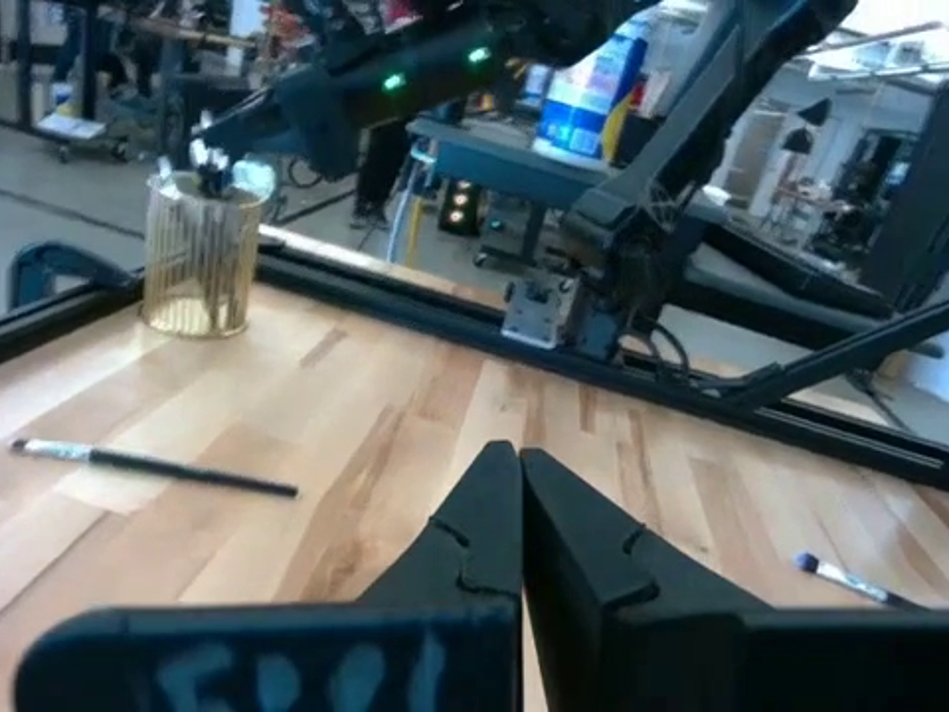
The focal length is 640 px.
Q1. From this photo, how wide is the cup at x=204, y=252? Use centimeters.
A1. 7.8

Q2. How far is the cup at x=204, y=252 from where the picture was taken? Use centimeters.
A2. 45.7

